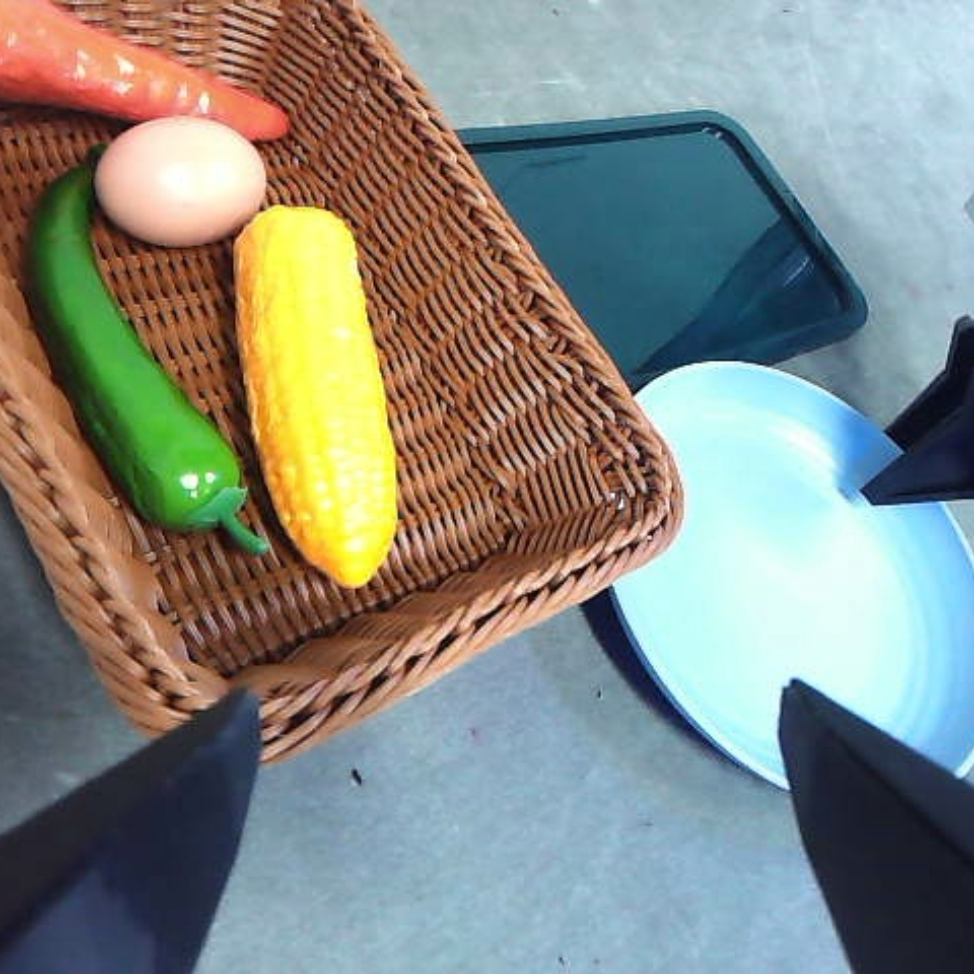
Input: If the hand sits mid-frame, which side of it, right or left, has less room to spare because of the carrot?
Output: Left.
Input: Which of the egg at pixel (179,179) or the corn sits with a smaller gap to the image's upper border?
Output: The egg.
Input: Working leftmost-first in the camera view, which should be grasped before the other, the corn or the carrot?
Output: The carrot.
